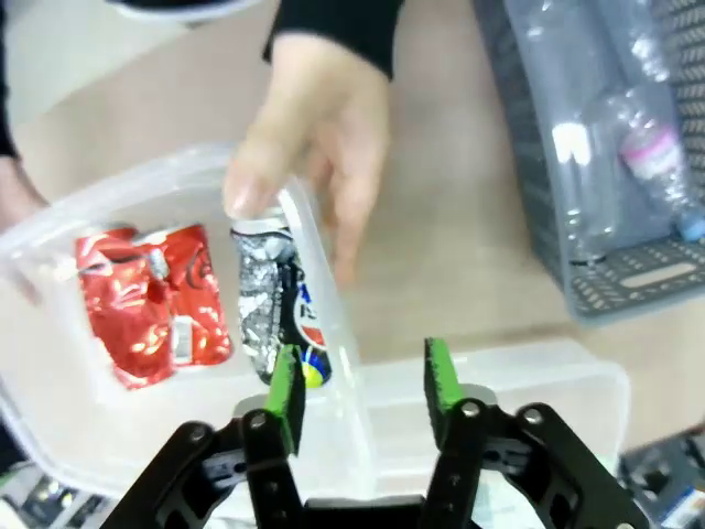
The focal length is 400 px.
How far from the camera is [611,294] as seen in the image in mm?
281

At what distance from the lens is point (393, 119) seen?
0.354 metres

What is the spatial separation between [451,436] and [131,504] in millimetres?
81

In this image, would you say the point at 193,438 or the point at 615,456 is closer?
the point at 193,438

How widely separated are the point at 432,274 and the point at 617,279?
179mm

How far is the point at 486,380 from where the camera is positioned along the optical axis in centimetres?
36.0

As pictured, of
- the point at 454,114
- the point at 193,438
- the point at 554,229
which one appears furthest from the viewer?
the point at 454,114

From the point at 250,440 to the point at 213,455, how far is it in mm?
12

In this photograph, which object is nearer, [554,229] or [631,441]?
[554,229]

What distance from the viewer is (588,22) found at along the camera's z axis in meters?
0.297

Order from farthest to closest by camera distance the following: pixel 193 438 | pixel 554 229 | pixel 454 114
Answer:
1. pixel 454 114
2. pixel 554 229
3. pixel 193 438

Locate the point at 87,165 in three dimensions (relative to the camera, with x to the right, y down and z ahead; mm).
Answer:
(-331, -130, 400)

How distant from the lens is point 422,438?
0.438m

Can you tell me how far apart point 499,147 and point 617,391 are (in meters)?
0.257

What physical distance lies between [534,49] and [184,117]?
1.184ft

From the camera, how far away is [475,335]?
0.400 meters

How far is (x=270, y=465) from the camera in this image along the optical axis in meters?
0.088

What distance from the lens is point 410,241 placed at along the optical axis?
1.260 ft

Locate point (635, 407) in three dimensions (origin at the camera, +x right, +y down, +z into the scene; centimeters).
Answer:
(35.1, 17.1, 40.0)

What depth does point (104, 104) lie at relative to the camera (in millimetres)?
376

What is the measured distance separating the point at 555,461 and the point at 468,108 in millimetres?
333

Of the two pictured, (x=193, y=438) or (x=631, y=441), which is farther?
(x=631, y=441)

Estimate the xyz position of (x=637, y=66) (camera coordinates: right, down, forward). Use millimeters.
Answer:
(288, -212, 300)
